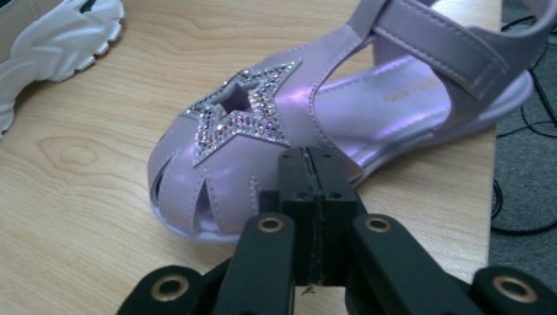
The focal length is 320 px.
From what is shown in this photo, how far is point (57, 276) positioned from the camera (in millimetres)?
138

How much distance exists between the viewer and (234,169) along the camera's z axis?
10.0cm

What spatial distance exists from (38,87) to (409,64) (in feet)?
0.78

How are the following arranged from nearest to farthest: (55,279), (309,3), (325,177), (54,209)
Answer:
1. (325,177)
2. (55,279)
3. (54,209)
4. (309,3)

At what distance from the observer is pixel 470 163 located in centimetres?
14.3

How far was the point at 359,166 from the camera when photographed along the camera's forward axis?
0.444 feet

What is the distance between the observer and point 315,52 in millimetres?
122

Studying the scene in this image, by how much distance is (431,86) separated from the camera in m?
0.15

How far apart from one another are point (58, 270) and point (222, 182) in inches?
3.80

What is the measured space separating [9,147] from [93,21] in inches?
3.84

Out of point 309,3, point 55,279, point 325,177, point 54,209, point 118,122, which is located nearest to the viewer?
point 325,177

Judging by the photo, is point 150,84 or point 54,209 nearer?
point 54,209

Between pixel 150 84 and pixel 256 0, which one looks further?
pixel 256 0

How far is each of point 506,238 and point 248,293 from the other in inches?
34.18

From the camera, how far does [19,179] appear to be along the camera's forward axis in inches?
6.78

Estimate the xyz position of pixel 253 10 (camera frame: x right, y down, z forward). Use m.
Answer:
(-0.019, -0.110, 0.234)

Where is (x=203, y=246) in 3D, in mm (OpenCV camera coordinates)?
(-33, 39, 137)

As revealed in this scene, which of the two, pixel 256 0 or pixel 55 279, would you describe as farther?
pixel 256 0

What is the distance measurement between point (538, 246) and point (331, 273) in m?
0.86

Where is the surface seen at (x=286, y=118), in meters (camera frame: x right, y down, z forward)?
(0.003, -0.013, 0.103)

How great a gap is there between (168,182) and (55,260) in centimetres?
7.4

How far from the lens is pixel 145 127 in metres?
0.18

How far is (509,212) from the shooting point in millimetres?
746
